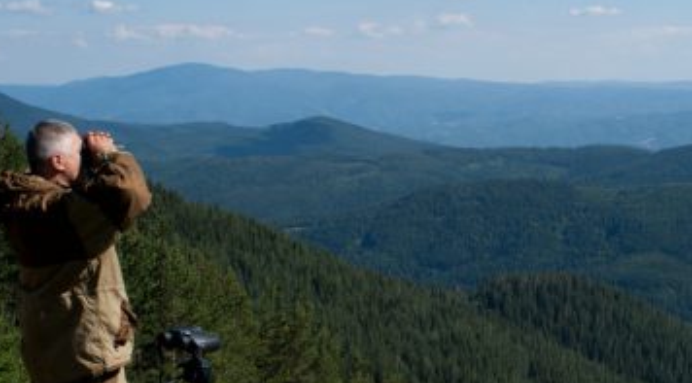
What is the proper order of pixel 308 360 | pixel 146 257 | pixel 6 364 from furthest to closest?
pixel 308 360 > pixel 146 257 > pixel 6 364

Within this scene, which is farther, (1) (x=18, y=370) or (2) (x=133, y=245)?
(2) (x=133, y=245)

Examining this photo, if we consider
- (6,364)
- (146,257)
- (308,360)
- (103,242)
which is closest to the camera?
(103,242)

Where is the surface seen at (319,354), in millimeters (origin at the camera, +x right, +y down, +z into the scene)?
(-1517, 9881, 53349)

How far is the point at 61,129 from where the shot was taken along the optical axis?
668 centimetres

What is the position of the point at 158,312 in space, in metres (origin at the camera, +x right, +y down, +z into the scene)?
(-7.36, 4.76, 35.56)

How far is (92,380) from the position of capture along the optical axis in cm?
644

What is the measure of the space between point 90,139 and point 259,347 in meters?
39.6

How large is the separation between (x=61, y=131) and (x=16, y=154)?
4027cm

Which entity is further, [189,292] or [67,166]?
[189,292]

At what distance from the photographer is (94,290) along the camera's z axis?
641 cm

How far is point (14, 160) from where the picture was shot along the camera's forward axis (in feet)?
146

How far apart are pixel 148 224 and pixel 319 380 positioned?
19.4 meters

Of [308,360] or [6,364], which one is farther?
[308,360]

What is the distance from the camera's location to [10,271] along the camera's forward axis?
39.2 m

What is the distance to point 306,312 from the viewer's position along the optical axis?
168ft

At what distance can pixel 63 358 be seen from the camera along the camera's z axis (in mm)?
6356

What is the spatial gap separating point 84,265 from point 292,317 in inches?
1721

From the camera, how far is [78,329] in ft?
20.8

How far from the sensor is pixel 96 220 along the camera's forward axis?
19.8 ft

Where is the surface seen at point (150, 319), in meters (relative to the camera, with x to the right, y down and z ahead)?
(-7.64, 5.05, 35.47)

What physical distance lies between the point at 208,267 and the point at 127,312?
4565 centimetres

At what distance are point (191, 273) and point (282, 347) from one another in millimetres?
9200
